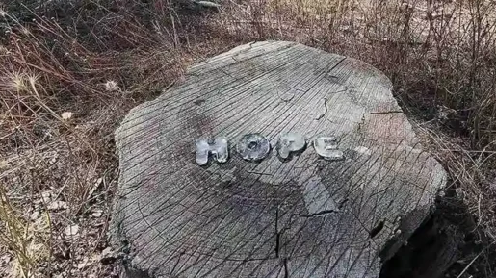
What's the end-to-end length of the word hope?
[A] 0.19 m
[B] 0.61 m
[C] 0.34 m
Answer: A
